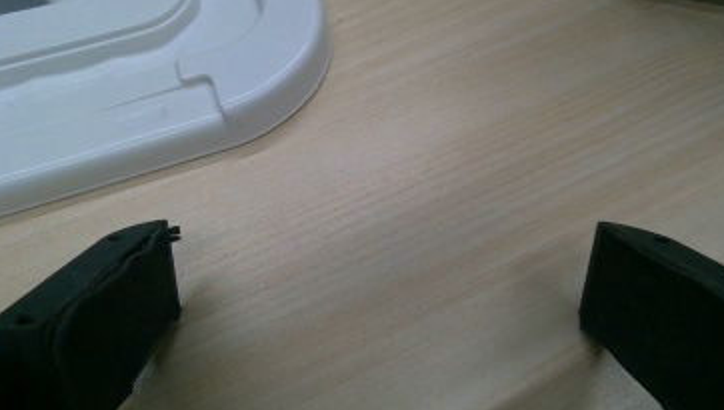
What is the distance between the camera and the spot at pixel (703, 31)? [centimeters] 14.5 cm
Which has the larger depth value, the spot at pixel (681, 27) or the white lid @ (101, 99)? the spot at pixel (681, 27)
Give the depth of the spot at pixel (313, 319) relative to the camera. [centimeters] 9.5 cm
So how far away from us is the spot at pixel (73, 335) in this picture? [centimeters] 5.5 cm
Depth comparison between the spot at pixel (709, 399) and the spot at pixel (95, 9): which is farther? the spot at pixel (95, 9)
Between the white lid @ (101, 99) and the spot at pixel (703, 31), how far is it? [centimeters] 18.3 cm
